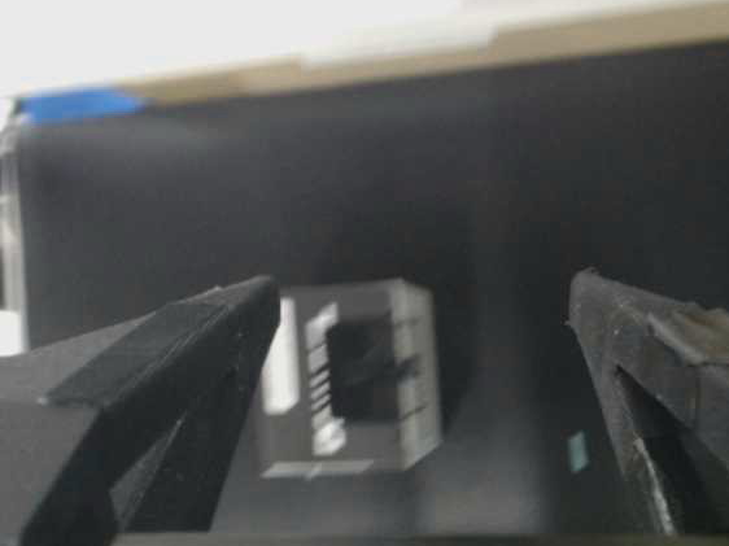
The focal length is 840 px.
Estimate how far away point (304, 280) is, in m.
0.33
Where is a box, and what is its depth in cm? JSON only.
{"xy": [346, 405], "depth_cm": 26.5}
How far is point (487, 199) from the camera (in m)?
0.32
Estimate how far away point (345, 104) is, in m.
0.33
